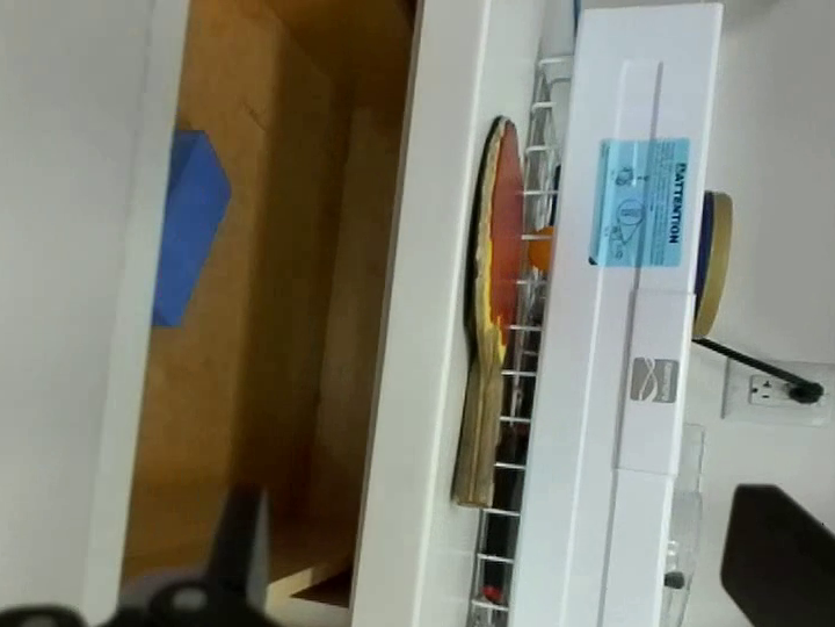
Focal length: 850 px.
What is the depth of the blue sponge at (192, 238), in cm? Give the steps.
Physical size: about 10.2 cm
Endpoints: (184, 313), (205, 135)
Size in pixels = sqrt((205 - 184)^2 + (313 - 135)^2) = 179 px
Depth = focal length * physical size / size in pixels = 850 * 10.2 / 179 = 48.4 cm
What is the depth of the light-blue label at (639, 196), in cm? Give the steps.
Physical size: about 9.3 cm
Endpoints: (637, 266), (642, 141)
Size in pixels = sqrt((642 - 637)^2 + (266 - 141)^2) = 125 px
Depth = focal length * physical size / size in pixels = 850 * 9.3 / 125 = 63.2 cm
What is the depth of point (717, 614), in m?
1.004
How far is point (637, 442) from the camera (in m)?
0.601
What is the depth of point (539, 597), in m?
0.618
